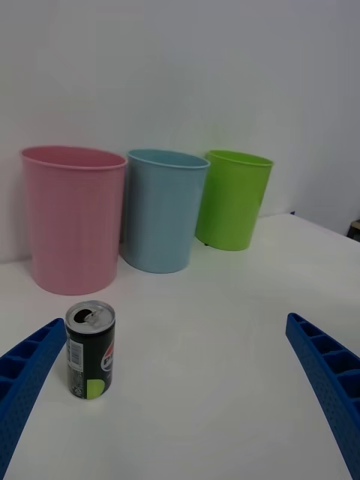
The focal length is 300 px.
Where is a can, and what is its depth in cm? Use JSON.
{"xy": [90, 332], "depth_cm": 29.7}
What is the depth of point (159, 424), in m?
0.32
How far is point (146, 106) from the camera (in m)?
0.60
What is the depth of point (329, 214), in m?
1.31
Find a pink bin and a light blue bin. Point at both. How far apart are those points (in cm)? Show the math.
Pink bin: at (74, 208), depth ≈ 43.7 cm
Light blue bin: at (163, 199), depth ≈ 53.6 cm
Offset in the image plane ≈ 12.9 cm
Depth offset = 53.6 - 43.7 = 9.9 cm
Distance = sqrt(offset in the image plane^2 + depth offset^2) = sqrt(12.9^2 + 9.9^2) = 16.3 cm
